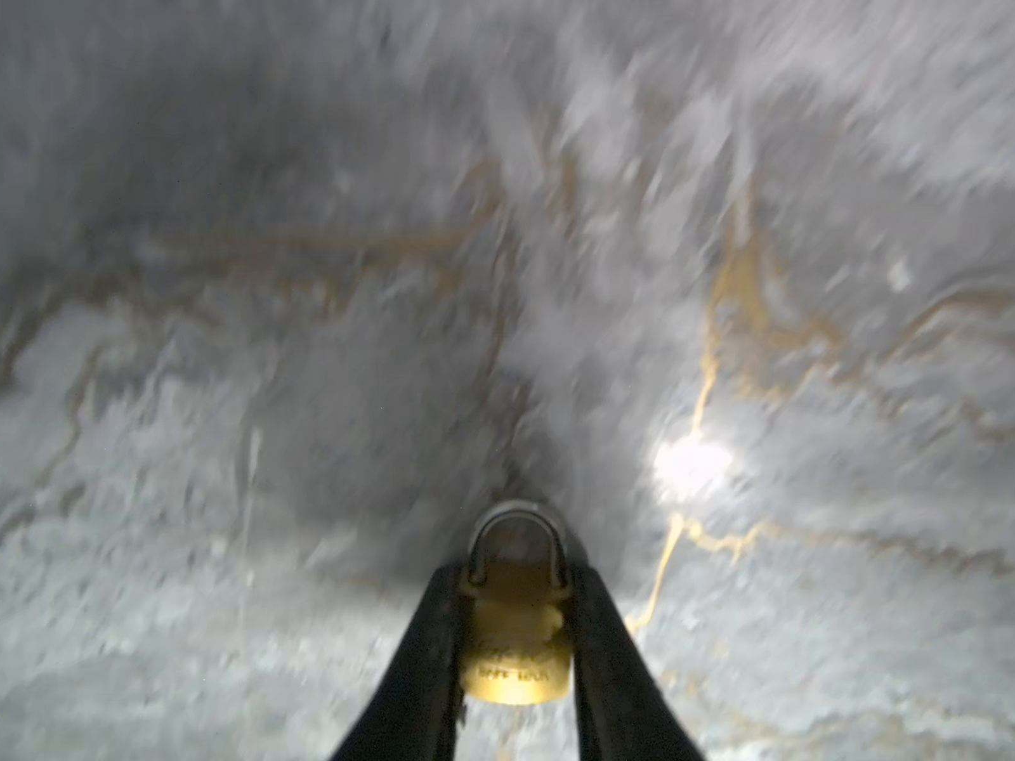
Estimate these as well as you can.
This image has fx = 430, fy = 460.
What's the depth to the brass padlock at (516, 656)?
Around 3.3 inches.
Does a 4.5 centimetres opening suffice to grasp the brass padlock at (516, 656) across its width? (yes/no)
yes
